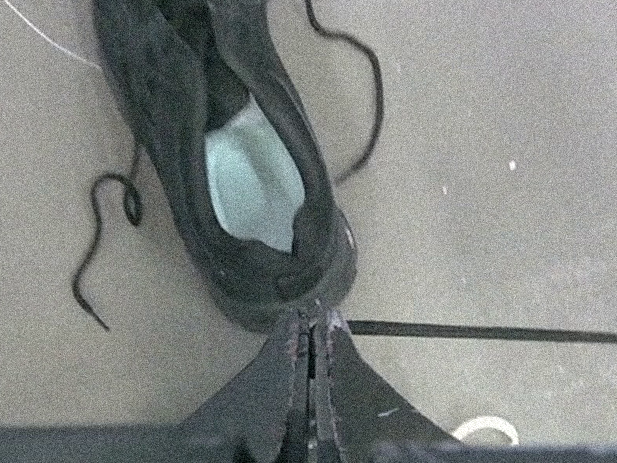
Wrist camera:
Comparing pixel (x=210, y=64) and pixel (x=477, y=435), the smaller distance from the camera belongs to pixel (x=210, y=64).
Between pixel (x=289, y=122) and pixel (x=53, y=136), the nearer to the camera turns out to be pixel (x=289, y=122).
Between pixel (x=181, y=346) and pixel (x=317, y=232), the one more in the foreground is pixel (x=317, y=232).
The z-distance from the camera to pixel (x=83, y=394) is 371 millimeters.
